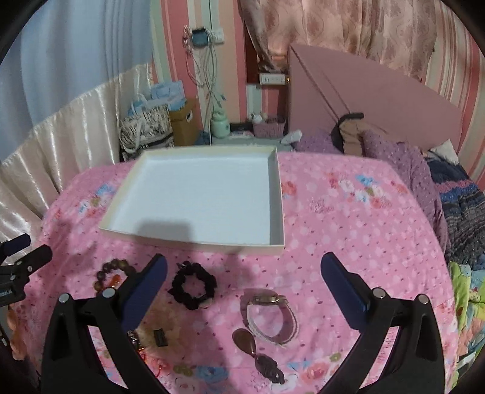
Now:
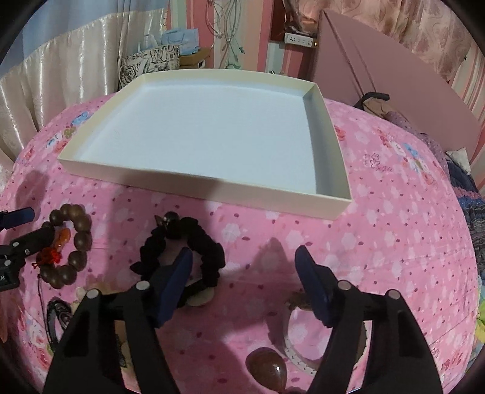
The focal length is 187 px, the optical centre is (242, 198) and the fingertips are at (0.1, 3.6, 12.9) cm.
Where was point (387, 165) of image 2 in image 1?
[330, 205]
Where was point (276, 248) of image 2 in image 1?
[245, 274]
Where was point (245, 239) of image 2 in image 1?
[227, 271]
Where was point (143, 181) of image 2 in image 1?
[165, 244]
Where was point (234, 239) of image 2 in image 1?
[221, 272]
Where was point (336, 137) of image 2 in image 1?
[282, 197]
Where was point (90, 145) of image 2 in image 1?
[118, 215]
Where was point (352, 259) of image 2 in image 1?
[293, 277]
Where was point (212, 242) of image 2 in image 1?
[209, 275]
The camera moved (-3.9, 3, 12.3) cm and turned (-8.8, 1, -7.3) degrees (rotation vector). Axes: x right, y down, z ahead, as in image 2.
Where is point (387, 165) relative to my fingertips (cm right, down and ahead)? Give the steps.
Same point in image 1: (330, 205)
Lens distortion: too large to triangulate
Depth by eye ≈ 19.6 cm
Right of the camera ≈ 19.8 cm
Down from the camera ≈ -4.6 cm
From the fingertips = (right, down, depth) − fingertips = (19.8, -4.6, 19.6) − (0.1, 3.6, 12.9) = (19.7, -8.2, 6.7) cm
Between the fingers? no
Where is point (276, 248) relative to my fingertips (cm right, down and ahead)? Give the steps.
Same point in image 1: (245, 274)
Lens distortion: small
With the camera's turn undone = (245, 274) rotated by (8.8, -1, 7.3) degrees = (234, 242)
Disparity in x = 234 − 276 = -42 px
Pixels from centre = 234 − 242 = -8 px
Depth = (focal length × move right − pixels from centre × move ahead) / disparity = (187 × (-3.9) − (-8) × 12.3) / (-42) = (-729.3 − (-98.4)) / (-42) = -630.9 / (-42) = 15.0 cm
Right of the camera = (x − centre x) × depth / focal length = (276 − 242) × 15.0 / 187 = 2.7 cm
Down from the camera = (y − centre y) × depth / focal length = (248 − 198) × 15.0 / 187 = 4.0 cm
From the fingertips = (right, down, depth) − fingertips = (2.7, 4.0, 15.0) − (0.1, 3.6, 12.9) = (2.6, 0.4, 2.1) cm
Between the fingers? no
